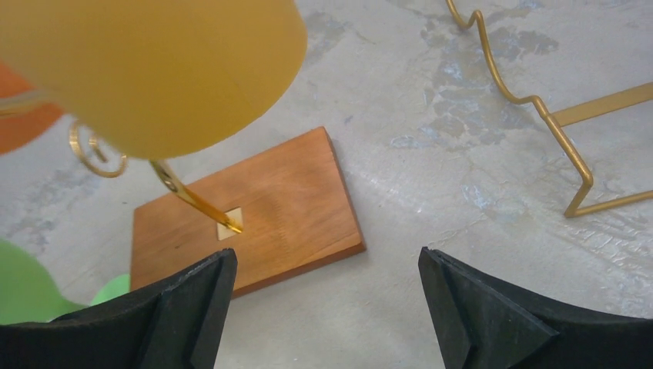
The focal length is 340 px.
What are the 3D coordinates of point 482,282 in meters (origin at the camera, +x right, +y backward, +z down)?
(0.044, -0.099, 0.028)

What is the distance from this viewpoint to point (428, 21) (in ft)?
1.161

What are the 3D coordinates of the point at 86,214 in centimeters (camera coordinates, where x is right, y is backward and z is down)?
(-28.9, -38.9, 3.2)

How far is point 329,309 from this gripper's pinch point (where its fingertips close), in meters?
0.120

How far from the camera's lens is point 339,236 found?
10.02 inches

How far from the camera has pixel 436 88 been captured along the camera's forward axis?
1.022 ft

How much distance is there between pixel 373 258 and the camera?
25.9 cm

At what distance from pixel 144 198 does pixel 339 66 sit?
261mm

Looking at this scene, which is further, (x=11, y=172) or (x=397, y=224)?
(x=11, y=172)

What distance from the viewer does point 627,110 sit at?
0.814 ft

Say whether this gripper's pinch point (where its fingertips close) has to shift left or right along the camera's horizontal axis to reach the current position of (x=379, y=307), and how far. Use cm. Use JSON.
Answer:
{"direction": "right", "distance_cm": 3.6}

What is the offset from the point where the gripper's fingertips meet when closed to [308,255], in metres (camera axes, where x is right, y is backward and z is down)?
(-0.016, -0.110, 0.016)

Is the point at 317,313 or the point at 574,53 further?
the point at 574,53

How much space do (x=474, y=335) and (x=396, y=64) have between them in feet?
0.978

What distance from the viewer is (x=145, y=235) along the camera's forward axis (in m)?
0.317

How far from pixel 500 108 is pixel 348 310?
0.686 ft

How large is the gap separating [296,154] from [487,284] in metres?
0.226

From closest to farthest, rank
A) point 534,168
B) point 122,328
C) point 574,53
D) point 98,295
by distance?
point 122,328, point 534,168, point 574,53, point 98,295

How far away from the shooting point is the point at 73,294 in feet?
1.117

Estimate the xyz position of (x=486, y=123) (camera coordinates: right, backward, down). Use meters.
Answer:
(0.129, -0.280, -0.054)

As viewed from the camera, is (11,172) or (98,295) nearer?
(98,295)

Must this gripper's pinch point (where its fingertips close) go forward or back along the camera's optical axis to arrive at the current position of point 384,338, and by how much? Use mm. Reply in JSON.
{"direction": "forward", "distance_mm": 85}

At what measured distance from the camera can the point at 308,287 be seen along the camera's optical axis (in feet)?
0.868

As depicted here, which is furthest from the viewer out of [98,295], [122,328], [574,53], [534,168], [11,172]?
[11,172]

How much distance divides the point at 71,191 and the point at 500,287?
1.631 ft

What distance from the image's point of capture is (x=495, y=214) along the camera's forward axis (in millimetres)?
245

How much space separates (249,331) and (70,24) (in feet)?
0.785
